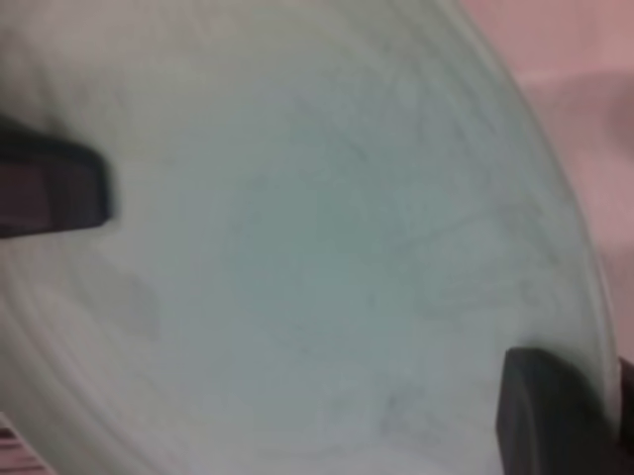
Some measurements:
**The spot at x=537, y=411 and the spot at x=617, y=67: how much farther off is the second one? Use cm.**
11.1 cm

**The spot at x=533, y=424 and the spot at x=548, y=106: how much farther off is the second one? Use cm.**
13.3 cm

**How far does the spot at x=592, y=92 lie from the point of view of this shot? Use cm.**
21.4 cm

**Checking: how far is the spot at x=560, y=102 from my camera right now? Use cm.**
22.4 cm

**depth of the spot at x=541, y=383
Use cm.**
10.6 cm

